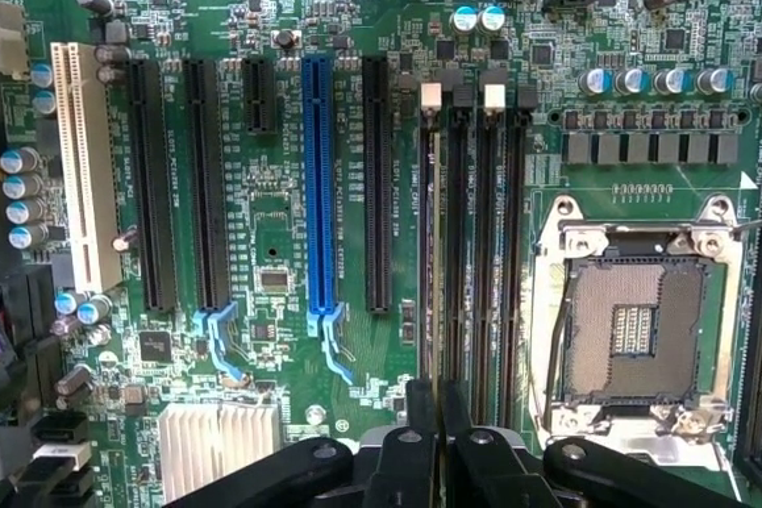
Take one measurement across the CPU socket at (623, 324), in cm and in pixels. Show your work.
Actual size ≈ 8.0 cm
Edges: (527, 318), (735, 333)
Apparent size = sqrt((735 - 527)^2 + (333 - 318)^2) = 209 px
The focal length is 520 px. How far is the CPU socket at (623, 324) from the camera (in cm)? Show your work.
Depth = focal length * actual size / apparent size = 520 * 8.0 / 209 = 19.9 cm
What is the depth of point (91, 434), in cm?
20.6
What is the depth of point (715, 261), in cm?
19.0
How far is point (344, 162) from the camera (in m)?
0.188
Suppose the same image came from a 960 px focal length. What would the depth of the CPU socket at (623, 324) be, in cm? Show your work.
Depth = focal length * actual size / apparent size = 960 * 8.0 / 209 = 36.7 cm
